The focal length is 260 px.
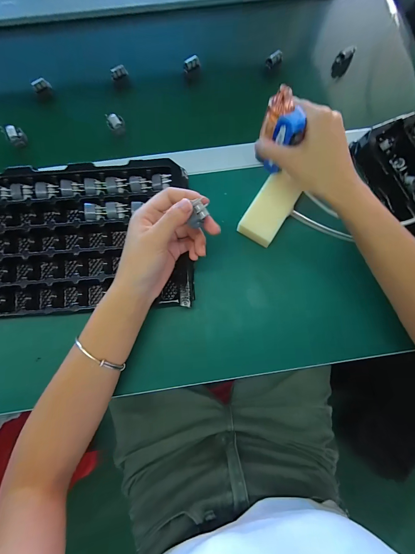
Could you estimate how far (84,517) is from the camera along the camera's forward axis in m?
0.88

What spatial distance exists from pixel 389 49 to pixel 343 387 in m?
1.03

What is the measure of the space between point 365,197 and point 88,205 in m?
0.35

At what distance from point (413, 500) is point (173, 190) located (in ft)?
3.86

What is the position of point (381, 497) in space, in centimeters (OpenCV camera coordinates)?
(59.4, 75.4, 89.5)

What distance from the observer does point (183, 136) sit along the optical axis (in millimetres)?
491

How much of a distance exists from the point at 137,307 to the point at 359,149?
1.300 feet

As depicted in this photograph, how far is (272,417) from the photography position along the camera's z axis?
1.468 feet

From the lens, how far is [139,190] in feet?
1.21

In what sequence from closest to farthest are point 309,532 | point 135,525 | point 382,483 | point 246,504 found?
point 309,532, point 246,504, point 135,525, point 382,483

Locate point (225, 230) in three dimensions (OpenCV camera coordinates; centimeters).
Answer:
(2.5, -6.7, 37.8)

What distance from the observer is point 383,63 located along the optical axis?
0.55 m

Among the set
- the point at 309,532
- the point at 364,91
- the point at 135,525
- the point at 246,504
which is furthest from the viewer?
the point at 364,91

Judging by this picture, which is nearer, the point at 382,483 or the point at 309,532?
the point at 309,532

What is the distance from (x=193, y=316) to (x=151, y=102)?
0.39 m

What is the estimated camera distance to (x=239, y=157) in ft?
1.30

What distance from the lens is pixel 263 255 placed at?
364 mm

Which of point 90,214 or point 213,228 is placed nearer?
point 213,228

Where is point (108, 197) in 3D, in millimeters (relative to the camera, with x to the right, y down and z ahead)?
(-135, -109, 359)

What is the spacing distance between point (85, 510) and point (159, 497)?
2.448 feet

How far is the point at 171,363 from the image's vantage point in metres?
0.34

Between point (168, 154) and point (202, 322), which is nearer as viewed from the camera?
point (202, 322)

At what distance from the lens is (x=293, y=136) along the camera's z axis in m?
0.30
